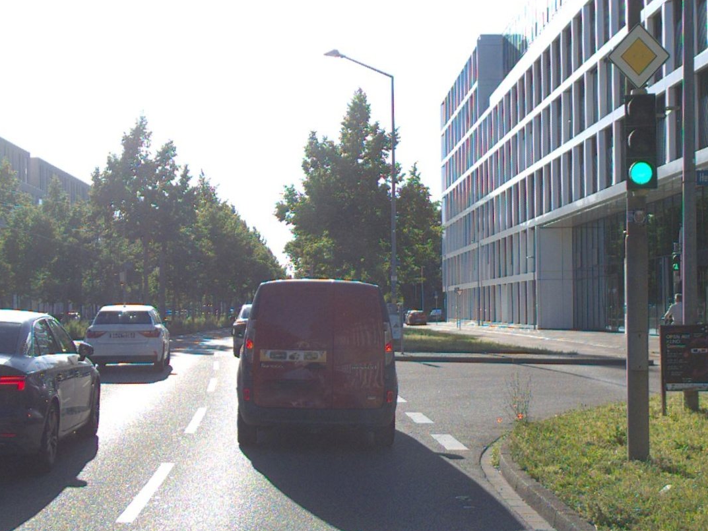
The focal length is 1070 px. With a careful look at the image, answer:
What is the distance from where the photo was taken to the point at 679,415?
1316 centimetres

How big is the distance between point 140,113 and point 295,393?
1845 inches

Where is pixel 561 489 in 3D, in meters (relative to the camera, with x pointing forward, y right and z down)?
(8.21, 1.61, 1.65)

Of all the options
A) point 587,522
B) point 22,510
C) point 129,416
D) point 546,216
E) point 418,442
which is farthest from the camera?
point 546,216

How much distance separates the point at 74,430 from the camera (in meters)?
10.6

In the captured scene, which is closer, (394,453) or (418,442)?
(394,453)

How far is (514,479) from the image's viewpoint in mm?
9299

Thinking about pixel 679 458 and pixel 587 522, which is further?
pixel 679 458

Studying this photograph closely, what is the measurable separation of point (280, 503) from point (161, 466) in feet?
7.47

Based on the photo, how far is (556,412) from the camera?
14.8 m

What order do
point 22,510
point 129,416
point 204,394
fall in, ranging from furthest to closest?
point 204,394 → point 129,416 → point 22,510

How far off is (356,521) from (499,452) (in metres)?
3.80

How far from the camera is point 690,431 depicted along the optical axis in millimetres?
11451

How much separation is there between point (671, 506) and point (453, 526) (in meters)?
1.51

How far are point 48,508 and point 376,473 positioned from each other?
313cm

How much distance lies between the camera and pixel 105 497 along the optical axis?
8387mm

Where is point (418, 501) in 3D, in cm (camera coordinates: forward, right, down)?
(835, 50, 177)

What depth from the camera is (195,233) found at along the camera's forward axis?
6447 centimetres

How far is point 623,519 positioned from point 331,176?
4611 centimetres

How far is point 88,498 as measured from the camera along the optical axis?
8.35 m

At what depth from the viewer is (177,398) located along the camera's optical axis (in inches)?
675

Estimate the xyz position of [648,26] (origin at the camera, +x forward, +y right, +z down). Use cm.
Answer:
(972, 267, -206)

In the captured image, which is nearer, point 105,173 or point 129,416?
point 129,416
